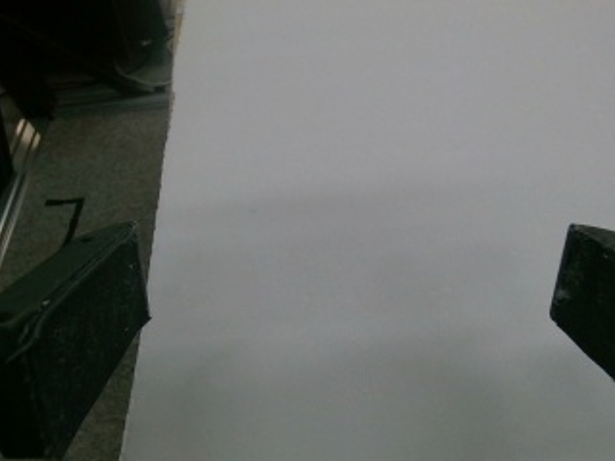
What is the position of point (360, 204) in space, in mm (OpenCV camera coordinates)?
(24, -12, 187)

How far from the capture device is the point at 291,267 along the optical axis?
0.564ft

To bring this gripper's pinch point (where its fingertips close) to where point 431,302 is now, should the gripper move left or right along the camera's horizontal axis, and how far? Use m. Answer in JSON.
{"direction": "right", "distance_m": 0.038}

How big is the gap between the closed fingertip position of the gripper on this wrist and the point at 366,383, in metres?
0.062

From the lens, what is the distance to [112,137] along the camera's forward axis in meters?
1.357

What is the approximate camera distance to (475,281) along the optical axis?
0.538ft

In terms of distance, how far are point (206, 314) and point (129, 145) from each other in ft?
4.318

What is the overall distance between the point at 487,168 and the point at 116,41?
57.79 inches

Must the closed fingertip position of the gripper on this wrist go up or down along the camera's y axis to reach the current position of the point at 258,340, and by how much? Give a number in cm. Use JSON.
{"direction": "down", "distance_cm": 3.9}

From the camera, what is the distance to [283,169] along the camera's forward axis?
0.661ft

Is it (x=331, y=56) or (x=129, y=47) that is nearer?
(x=331, y=56)

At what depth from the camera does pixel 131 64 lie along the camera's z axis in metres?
1.418

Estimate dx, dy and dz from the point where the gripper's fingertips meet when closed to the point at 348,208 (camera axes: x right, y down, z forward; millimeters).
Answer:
(9, -12, 75)

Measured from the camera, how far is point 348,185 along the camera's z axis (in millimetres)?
194

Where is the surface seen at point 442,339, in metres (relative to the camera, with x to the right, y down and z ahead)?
(0.049, 0.040, 0.152)

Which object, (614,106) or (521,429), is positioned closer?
(521,429)

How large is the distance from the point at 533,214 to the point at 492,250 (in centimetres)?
2.7

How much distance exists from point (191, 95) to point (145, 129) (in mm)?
1252

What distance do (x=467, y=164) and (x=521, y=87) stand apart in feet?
0.215

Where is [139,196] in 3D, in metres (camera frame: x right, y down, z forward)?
(-0.485, -0.097, 1.200)

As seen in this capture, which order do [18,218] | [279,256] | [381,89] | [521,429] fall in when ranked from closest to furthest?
[521,429]
[279,256]
[381,89]
[18,218]

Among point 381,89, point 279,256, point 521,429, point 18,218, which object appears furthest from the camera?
point 18,218

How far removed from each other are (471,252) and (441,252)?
12 mm

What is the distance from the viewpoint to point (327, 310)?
0.528ft

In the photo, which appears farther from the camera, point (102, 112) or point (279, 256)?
point (102, 112)

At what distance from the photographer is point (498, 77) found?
0.228 metres

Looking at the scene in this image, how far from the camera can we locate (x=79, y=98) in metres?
1.487
